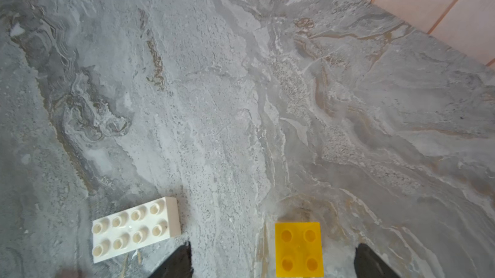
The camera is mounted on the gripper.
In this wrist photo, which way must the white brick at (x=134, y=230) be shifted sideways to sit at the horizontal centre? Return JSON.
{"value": "right"}
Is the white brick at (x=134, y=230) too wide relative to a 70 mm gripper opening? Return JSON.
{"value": false}
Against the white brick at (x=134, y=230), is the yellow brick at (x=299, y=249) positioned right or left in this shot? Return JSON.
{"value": "right"}
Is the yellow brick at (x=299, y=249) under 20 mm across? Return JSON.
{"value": false}
